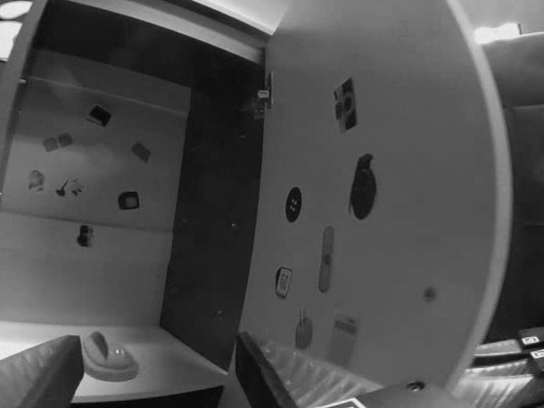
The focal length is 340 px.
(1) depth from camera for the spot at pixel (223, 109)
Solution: 58.8 cm
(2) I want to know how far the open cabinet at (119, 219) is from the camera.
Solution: 59.4 cm
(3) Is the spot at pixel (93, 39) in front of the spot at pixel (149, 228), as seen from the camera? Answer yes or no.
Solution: yes
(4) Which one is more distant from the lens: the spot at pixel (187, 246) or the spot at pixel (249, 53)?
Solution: the spot at pixel (187, 246)
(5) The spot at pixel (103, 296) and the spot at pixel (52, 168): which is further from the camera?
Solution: the spot at pixel (103, 296)
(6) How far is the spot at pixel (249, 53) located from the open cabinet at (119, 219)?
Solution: 42.6 cm
